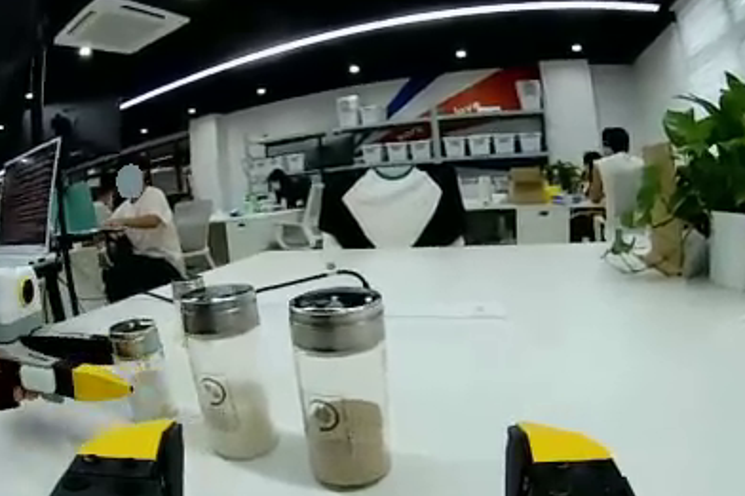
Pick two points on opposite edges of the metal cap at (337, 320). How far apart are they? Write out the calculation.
Actual span ~ 4.9 cm
Edges: (289, 320), (382, 320)
Span in the image = 382 - 289 = 93 px
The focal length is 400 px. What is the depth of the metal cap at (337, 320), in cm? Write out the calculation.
Distance = focal length * actual span / span in the image = 400 * 4.9 / 93 = 21.1 cm
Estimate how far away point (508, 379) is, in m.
0.341
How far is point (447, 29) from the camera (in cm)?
421.3
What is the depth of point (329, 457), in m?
0.217
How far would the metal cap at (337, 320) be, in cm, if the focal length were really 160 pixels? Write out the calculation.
Distance = focal length * actual span / span in the image = 160 * 4.9 / 93 = 8.4 cm
